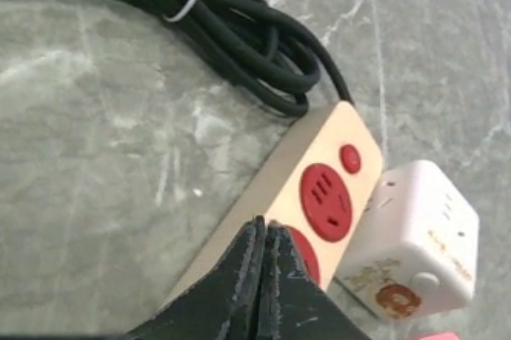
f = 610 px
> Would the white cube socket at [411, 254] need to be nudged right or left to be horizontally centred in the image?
Left
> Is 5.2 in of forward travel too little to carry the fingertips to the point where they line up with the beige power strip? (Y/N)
N
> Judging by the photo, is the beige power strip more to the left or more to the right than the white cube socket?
Left
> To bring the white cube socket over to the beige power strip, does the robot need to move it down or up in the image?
Up
